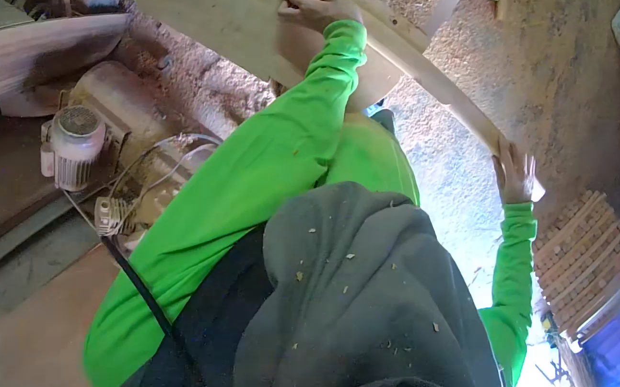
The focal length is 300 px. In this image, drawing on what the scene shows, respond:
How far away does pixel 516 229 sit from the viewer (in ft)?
1.473

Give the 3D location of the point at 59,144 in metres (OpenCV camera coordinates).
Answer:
(-0.744, -0.124, 0.631)

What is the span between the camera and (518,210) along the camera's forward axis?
467mm

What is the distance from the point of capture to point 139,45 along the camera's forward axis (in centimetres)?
124.3

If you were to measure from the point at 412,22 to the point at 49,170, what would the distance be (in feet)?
3.547

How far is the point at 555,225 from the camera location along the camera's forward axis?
1443 mm

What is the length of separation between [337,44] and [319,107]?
0.100 metres

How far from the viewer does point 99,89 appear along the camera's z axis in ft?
2.722

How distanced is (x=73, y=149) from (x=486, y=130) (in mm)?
1032

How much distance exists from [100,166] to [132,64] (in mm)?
815

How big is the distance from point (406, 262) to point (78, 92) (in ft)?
3.905

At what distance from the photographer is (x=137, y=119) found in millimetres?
879

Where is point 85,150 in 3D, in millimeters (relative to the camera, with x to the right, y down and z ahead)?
(-663, -108, 679)

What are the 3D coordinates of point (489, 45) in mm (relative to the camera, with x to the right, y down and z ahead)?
(828, -649, 1030)

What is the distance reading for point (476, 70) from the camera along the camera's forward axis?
1.107 m

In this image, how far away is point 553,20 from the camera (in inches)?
34.08

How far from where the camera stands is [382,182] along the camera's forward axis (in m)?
0.398
